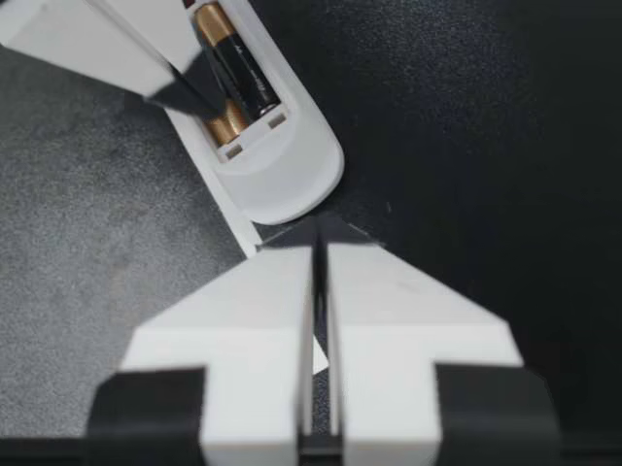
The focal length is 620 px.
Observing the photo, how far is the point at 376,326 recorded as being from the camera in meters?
0.067

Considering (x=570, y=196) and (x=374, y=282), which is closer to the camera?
(x=374, y=282)

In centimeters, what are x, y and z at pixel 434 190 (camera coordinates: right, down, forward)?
(4.8, -2.0, 23.7)

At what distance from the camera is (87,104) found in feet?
0.917

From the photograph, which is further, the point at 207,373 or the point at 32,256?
the point at 32,256

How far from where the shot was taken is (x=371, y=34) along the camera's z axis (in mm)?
248

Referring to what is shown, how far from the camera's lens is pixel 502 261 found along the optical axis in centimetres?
22.8

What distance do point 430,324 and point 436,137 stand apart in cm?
18.1

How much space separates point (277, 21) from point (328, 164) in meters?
0.071

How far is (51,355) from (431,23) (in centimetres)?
21.5

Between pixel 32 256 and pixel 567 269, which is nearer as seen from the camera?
pixel 567 269

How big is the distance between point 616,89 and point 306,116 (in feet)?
0.369

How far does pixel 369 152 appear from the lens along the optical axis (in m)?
0.245

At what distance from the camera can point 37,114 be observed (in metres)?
0.286

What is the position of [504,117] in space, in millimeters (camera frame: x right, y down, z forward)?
(74, -47, 232)

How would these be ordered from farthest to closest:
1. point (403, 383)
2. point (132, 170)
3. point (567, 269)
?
point (132, 170) → point (567, 269) → point (403, 383)

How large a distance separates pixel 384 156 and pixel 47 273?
6.26 inches

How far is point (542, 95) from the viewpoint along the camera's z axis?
229 millimetres

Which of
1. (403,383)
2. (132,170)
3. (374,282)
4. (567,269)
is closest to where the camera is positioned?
(403,383)

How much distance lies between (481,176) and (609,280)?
0.058 m

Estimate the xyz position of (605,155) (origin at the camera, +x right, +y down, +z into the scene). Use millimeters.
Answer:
(107, -31, 222)

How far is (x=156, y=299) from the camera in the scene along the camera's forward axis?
10.36 inches

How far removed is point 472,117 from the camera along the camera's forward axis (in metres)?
0.235
